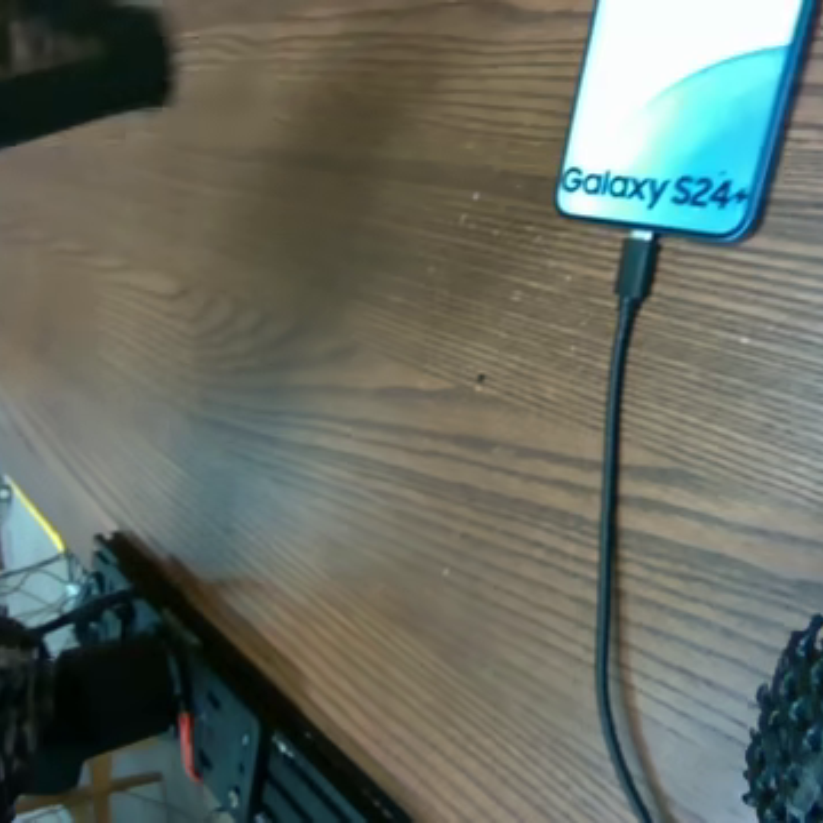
gripper approach distance the phone located at (684, 104) = 7.3 in
the phone located at (684, 104) lateral side vs the fingertips = right
Cam-frame gripper up/down to face the phone located at (684, 104) = up
